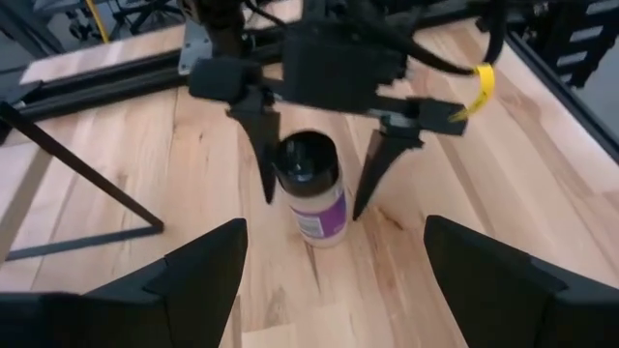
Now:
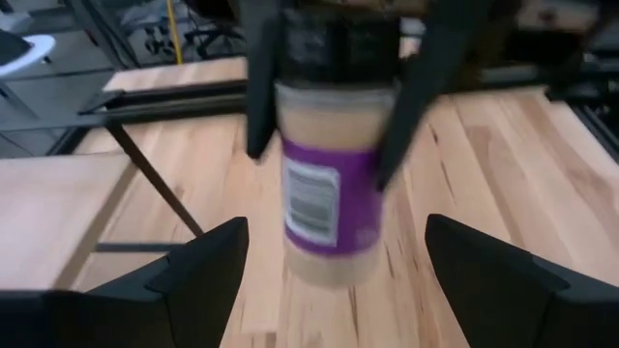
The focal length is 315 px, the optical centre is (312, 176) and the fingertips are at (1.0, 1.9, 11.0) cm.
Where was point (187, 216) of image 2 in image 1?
[127, 199]
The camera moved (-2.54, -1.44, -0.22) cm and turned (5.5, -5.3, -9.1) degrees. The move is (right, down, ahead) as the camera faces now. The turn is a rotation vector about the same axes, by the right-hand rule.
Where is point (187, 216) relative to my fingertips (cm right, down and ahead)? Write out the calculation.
In image 1: (127, 199)
Lens distortion: small
Corrected for the turn = (127, 199) rotated by (-5.5, 5.3, 9.1) degrees = (159, 201)
Shift in x = 159 - 187 = -28 px
Pixels from centre = 159 - 312 = -153 px
Depth = (focal length * move right - pixels from centre * move ahead) / shift = (315 * (-2.54) - (-153) * (-0.22)) / (-28) = (-800.1 - 33.66) / (-28) = -833.76 / (-28) = 29.8 cm
Right of the camera = (x - centre x) * depth / focal length = (187 - 312) * 29.8 / 315 = -11.8 cm
Down from the camera = (y - centre y) * depth / focal length = (216 - 176) * 29.8 / 315 = 3.8 cm
From the fingertips = (right, down, depth) - fingertips = (-11.8, 3.8, 29.8) - (1.0, 1.9, 11.0) = (-12.8, 1.9, 18.8) cm
Between the fingers? no
